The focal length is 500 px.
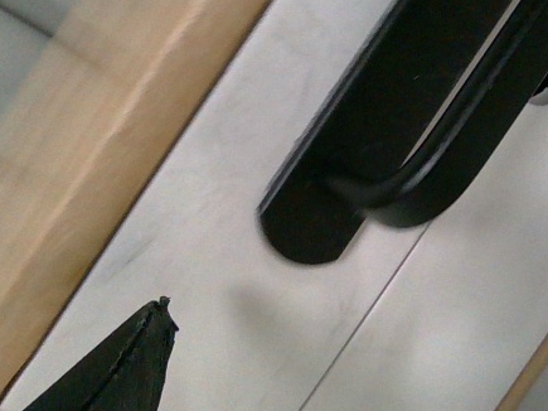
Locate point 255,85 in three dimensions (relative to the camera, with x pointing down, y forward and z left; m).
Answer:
(-0.026, 0.110, 0.004)

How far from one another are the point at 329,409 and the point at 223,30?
11.8 cm

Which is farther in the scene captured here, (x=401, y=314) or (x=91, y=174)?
(x=401, y=314)

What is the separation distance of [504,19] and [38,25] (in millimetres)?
344

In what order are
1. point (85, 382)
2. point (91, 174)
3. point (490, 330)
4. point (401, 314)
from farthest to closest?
point (490, 330) > point (401, 314) > point (91, 174) > point (85, 382)

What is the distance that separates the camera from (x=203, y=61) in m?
0.103

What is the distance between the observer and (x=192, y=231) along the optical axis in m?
0.117

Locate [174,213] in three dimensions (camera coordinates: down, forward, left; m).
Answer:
(0.002, 0.114, 0.022)

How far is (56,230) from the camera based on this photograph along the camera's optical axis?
0.105 meters

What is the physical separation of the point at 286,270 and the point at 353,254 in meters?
0.021

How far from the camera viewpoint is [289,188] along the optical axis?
120 mm

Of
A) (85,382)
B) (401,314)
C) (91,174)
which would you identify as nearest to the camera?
(85,382)

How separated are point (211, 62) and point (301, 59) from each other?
0.021 m

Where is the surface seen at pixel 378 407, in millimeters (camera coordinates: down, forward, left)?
(69, 170, -36)

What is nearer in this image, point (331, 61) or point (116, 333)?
point (116, 333)

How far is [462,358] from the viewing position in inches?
7.17

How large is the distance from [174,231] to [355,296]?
5.9 cm

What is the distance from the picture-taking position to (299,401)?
153 millimetres

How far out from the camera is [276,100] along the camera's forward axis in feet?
0.372

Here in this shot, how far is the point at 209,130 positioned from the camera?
11.0cm

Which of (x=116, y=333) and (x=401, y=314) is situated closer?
(x=116, y=333)

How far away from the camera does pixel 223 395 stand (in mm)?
139
